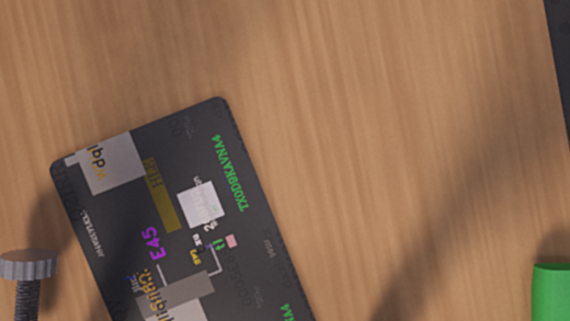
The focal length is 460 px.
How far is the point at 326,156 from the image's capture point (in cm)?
13.1

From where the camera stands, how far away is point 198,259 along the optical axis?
0.427 ft

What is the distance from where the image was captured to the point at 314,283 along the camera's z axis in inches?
5.21

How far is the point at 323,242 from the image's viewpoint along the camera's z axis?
5.20 inches

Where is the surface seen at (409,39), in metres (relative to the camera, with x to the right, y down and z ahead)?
(0.036, -0.035, 0.130)

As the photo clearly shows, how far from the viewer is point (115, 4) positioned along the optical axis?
0.417ft

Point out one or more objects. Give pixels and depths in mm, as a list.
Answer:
- plug (560, 307): 127 mm
- bolt (27, 289): 121 mm
- card (185, 239): 130 mm

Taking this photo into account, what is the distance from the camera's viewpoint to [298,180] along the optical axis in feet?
0.430

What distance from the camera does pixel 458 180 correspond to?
0.435ft

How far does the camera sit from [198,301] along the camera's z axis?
0.429 ft
